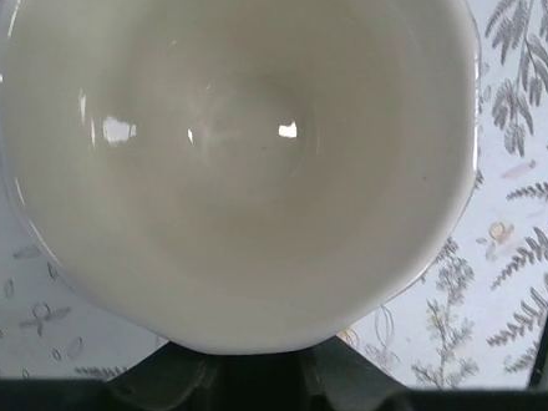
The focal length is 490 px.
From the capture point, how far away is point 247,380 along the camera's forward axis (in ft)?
0.339

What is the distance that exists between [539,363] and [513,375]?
15 millimetres

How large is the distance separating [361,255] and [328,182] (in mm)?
21

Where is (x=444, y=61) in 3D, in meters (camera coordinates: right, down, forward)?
(0.030, -0.025, 0.087)

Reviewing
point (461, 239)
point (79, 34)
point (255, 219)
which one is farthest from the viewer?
point (461, 239)

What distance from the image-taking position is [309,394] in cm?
7.5

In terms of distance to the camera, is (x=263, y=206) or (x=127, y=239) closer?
(x=127, y=239)

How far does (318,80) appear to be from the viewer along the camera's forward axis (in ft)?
0.361

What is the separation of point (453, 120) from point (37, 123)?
7.3cm

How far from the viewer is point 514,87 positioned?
0.214m

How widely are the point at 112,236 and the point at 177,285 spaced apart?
0.016 meters

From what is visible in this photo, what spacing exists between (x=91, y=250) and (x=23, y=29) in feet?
0.126

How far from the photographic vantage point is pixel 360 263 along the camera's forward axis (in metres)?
0.095

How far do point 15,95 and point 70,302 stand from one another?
5.32 inches

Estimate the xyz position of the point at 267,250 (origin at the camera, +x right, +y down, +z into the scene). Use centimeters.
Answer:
(-0.1, 1.0, 10.3)

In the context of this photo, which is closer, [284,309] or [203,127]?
[284,309]

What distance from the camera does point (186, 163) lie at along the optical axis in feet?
0.378

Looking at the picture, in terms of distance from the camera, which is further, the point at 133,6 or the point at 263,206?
the point at 263,206

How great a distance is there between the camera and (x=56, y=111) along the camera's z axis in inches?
3.40

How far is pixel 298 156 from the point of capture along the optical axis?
119 mm

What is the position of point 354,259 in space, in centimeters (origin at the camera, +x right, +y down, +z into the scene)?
(1.6, 1.1, 9.6)

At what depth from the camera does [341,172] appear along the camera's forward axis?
0.107 metres

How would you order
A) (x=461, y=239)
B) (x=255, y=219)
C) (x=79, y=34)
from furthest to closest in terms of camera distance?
(x=461, y=239), (x=255, y=219), (x=79, y=34)
